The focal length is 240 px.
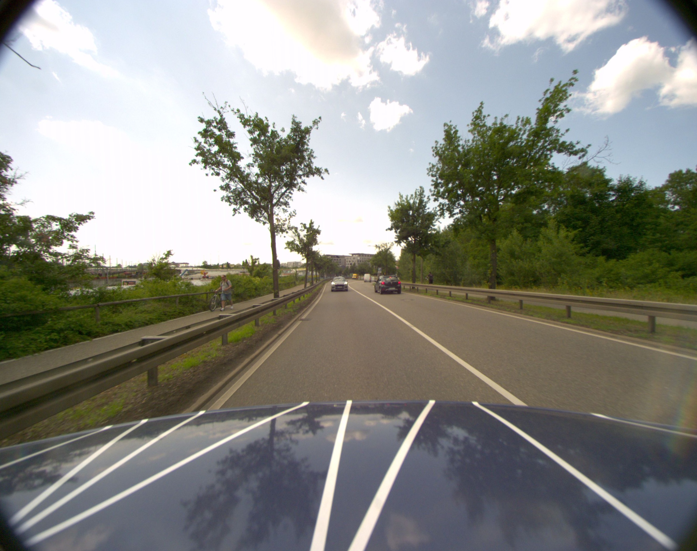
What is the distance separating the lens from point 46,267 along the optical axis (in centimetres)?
685

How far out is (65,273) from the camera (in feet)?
23.4

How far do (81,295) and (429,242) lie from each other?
22460 millimetres

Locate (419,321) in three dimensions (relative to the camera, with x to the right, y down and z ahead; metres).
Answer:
(2.41, 1.52, 8.53)

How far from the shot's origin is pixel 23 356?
4.75 m

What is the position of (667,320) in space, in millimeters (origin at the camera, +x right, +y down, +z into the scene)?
(6311, 838, 4869)

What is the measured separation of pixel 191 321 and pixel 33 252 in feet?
14.9

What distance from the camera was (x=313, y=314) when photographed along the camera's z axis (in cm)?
1101

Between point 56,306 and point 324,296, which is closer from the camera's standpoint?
point 56,306

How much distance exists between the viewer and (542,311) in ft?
31.3

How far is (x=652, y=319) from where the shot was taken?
506 centimetres

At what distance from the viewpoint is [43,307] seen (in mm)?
5436

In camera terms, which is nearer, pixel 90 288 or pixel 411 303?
pixel 90 288

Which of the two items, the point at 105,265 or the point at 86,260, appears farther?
the point at 105,265

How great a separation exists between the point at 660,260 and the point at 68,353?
29066 millimetres

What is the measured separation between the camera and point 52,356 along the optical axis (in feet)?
16.8

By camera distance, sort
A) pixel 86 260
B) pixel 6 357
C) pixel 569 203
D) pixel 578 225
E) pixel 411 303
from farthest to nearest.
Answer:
pixel 569 203 > pixel 578 225 > pixel 411 303 > pixel 86 260 > pixel 6 357

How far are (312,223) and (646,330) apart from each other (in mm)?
21571

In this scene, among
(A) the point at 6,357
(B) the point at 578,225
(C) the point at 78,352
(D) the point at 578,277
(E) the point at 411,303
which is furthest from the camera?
(B) the point at 578,225

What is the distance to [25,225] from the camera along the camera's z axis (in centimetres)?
613

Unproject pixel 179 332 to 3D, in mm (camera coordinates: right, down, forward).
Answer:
(-5185, 1640, 7442)

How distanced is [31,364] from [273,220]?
8.79 metres

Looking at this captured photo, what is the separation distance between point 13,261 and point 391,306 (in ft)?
44.3
